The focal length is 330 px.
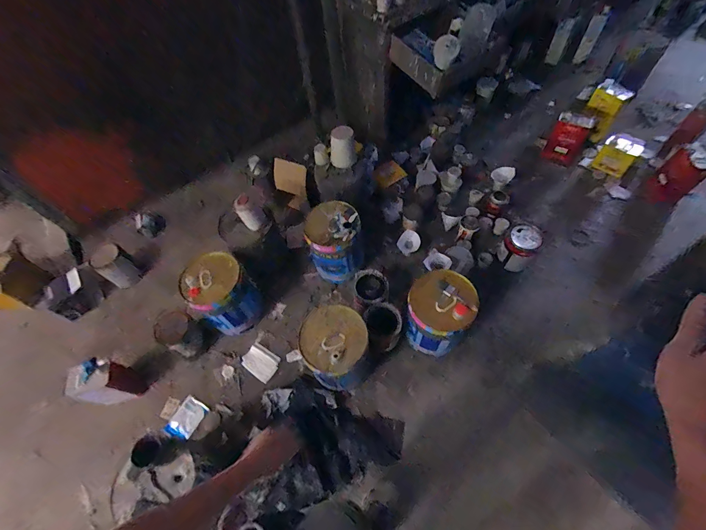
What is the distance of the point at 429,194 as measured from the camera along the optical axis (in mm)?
1967

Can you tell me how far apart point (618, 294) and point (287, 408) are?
191.2cm

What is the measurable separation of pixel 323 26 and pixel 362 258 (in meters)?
1.31

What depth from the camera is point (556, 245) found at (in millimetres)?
1821

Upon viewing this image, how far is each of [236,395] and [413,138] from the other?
70.62 inches

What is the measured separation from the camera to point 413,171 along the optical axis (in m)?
2.04

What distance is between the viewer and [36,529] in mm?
1233

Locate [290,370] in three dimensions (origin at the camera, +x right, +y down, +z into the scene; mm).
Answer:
(-286, 480, 1505)

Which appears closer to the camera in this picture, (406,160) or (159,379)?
(159,379)

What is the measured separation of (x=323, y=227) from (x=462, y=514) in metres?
1.27

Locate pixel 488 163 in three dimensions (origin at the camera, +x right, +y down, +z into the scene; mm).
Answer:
(967, -726, 2358)

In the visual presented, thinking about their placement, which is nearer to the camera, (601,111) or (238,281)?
(238,281)

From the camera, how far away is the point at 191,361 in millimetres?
1545

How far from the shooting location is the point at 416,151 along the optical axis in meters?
2.12

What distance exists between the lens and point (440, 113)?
2140 mm

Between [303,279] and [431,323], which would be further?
[303,279]

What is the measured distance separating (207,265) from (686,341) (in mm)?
1432

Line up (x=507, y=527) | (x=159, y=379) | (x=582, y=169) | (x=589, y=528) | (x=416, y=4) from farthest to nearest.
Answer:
1. (x=582, y=169)
2. (x=416, y=4)
3. (x=159, y=379)
4. (x=507, y=527)
5. (x=589, y=528)

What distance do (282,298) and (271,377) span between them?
39.0 centimetres

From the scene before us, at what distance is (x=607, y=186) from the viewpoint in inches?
78.14

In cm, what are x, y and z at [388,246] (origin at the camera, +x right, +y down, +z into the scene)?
(19.8, -10.2, 182.8)

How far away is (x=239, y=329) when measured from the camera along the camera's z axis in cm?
160.5

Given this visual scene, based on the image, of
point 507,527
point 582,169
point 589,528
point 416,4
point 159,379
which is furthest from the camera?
point 582,169
